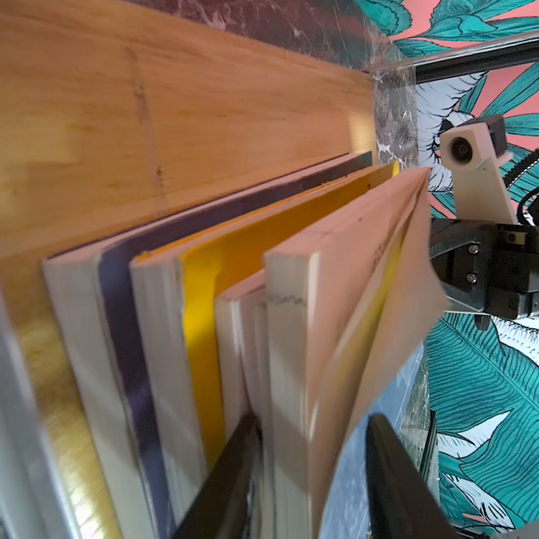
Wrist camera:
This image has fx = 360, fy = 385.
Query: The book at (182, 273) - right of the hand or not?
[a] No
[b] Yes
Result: a
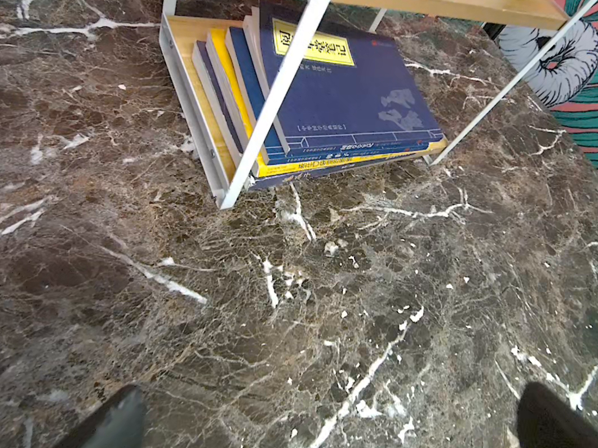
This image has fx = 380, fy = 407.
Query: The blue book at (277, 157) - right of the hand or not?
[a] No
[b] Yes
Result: a
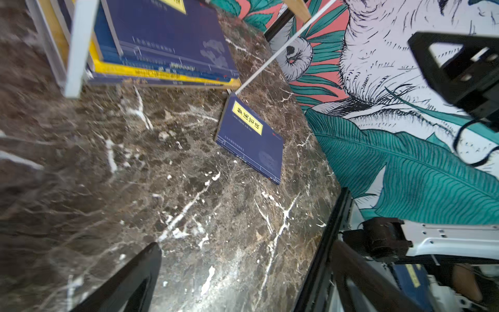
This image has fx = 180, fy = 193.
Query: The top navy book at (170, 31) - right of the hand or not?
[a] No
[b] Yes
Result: a
